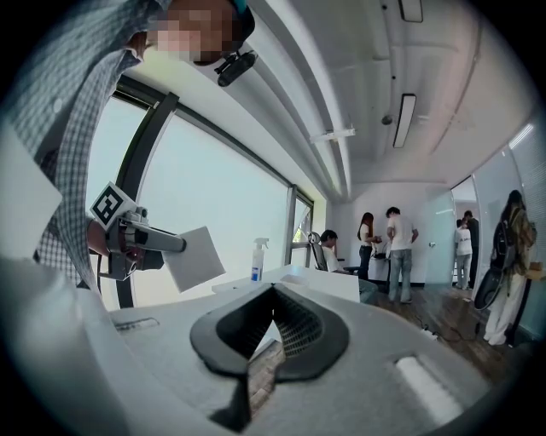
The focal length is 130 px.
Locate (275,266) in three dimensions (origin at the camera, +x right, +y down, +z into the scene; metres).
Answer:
(0.025, 0.640, 1.644)

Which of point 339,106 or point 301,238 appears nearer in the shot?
point 339,106

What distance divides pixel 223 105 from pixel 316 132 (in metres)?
0.826

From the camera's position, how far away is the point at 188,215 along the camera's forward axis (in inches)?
30.73

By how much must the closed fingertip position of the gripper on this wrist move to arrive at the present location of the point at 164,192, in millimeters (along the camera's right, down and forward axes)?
(-668, -207, 538)

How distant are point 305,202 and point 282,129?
141.6cm

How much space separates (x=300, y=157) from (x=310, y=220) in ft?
4.807

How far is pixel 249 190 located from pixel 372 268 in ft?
10.468

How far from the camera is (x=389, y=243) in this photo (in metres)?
1.910

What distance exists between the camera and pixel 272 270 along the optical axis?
937 mm

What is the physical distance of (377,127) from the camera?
183.0 cm

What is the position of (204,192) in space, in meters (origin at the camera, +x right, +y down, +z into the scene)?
(-0.514, -0.185, 0.874)

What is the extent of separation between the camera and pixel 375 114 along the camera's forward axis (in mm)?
1577

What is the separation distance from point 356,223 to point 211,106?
11.344ft

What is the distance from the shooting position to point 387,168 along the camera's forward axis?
2613 mm

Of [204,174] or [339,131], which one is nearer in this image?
[204,174]

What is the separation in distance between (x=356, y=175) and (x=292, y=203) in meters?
2.508

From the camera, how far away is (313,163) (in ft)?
5.306

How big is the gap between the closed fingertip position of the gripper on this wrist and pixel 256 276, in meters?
0.604

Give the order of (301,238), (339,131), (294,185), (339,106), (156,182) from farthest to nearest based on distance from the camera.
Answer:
(301,238), (294,185), (339,131), (339,106), (156,182)

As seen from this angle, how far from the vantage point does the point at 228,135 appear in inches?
36.21

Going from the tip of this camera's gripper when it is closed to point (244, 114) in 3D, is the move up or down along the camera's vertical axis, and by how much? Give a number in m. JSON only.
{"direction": "up", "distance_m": 0.743}

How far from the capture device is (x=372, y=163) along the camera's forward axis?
2850 millimetres

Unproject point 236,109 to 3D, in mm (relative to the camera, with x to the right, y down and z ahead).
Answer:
(-240, -699, 668)

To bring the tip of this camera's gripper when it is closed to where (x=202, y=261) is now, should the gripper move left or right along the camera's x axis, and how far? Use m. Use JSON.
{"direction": "left", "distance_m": 0.122}

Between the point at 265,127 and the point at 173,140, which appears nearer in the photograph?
the point at 173,140

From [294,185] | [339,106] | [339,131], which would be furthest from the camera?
[294,185]
